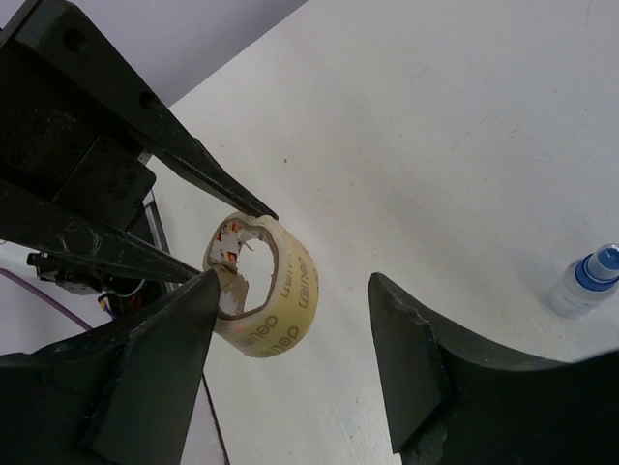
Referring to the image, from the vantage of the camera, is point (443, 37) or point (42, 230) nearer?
point (42, 230)

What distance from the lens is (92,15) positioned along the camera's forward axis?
540 millimetres

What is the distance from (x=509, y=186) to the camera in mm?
382

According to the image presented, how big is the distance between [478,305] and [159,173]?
1.639ft

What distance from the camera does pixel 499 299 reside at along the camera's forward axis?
351 millimetres

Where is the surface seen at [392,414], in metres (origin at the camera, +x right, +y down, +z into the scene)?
(0.023, 0.050, 0.107)

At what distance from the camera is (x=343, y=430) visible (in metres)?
0.366

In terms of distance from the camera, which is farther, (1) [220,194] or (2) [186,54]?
(2) [186,54]

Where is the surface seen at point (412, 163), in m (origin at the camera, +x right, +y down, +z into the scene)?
(0.118, -0.086, 0.434)

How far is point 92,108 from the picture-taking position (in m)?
0.165

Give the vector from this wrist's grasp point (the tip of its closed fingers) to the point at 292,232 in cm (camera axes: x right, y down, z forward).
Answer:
(-1.5, -2.4, 31.7)

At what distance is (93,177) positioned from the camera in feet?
0.592

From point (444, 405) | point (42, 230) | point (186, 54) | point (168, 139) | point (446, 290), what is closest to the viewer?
point (444, 405)

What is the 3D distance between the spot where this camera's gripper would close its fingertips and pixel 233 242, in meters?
0.059

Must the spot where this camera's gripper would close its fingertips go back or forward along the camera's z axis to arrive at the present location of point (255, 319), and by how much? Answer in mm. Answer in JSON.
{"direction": "back", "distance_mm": 18}

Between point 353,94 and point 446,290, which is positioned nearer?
point 446,290

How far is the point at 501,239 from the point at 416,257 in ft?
0.272

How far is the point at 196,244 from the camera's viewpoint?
523 mm

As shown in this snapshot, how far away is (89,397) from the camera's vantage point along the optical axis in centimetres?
6.1

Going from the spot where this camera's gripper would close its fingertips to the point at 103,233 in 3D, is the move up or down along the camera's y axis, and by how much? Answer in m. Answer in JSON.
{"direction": "up", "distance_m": 0.018}

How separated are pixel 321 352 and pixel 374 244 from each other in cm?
12.9

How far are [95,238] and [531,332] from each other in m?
0.345

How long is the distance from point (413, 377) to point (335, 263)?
0.344 m

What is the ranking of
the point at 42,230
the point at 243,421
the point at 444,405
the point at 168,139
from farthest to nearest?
the point at 243,421 → the point at 168,139 → the point at 42,230 → the point at 444,405

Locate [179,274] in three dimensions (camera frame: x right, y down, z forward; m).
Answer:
(-0.060, 0.017, 0.174)

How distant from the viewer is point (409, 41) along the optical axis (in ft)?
1.626

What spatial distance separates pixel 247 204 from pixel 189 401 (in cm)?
9.8
